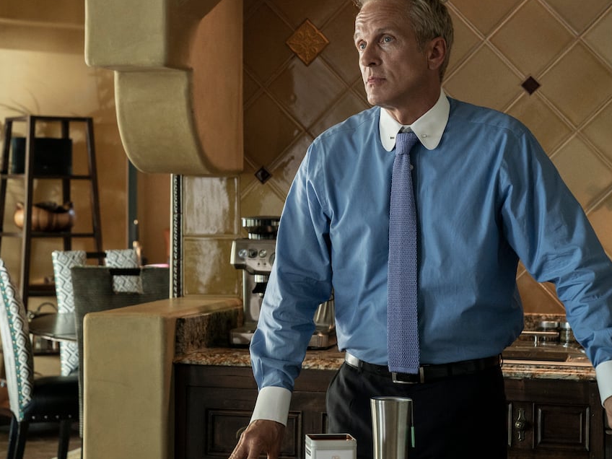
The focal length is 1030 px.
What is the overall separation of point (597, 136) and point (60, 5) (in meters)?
4.24

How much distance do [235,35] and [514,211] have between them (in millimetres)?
1627

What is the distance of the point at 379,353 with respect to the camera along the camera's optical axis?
2.04m

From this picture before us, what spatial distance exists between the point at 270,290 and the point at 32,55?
16.1 ft

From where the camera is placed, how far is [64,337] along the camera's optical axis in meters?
4.59

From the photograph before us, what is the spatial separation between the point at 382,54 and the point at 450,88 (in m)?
1.29

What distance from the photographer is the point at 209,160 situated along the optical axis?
3.12m

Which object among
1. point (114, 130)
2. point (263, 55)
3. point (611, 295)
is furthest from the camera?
point (114, 130)

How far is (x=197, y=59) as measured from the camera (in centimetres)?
295

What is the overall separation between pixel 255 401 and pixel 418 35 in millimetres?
1303

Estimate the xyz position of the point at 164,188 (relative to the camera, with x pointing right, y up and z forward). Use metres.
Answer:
(-1.05, 0.30, 7.60)

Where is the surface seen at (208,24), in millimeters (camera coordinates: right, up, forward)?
(-289, 612, 3048)

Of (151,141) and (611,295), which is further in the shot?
(151,141)

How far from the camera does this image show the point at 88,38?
9.21ft

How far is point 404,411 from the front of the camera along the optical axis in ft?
4.91

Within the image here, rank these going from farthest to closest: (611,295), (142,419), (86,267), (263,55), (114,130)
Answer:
(114,130)
(86,267)
(263,55)
(142,419)
(611,295)

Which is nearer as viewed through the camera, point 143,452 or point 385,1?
point 385,1

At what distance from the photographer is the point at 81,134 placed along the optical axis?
22.0ft

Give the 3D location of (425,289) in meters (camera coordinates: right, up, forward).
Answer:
(0.23, -0.12, 2.02)

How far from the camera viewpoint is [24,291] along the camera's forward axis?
6.19 metres

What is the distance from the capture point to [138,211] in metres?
7.49

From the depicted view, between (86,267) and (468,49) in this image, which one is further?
(86,267)

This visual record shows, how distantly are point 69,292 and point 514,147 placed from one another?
4195 millimetres
